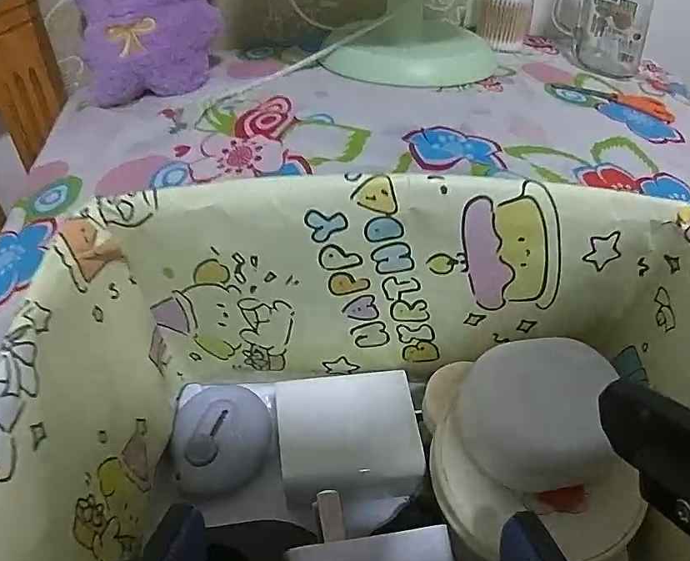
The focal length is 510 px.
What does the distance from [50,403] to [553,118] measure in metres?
0.406

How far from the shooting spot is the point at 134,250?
147 millimetres

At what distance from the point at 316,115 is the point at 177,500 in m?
0.304

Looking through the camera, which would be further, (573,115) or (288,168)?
(573,115)

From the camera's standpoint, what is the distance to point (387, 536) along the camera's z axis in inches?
4.83

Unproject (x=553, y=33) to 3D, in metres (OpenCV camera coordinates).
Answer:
(0.262, -0.332, 0.573)

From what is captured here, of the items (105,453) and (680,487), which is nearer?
(680,487)

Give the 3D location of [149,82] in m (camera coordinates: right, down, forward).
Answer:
(-0.177, -0.190, 0.427)

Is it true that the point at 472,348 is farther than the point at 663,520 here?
Yes

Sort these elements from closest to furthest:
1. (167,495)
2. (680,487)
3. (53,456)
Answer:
(680,487) → (53,456) → (167,495)

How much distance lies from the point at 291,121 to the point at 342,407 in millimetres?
273

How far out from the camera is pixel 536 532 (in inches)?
3.22

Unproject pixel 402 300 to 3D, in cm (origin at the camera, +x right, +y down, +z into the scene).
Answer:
(1.8, 0.6, 16.2)

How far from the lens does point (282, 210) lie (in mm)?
140

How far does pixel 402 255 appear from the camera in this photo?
15.2 centimetres

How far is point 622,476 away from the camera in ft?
0.432

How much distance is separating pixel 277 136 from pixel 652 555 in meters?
0.335

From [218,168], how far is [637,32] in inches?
17.72

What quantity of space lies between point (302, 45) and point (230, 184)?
438 millimetres

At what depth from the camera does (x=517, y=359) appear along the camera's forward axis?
5.54 inches

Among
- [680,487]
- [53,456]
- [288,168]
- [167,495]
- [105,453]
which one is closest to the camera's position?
[680,487]

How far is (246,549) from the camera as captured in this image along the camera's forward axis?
0.140 m

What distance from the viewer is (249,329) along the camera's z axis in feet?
0.551
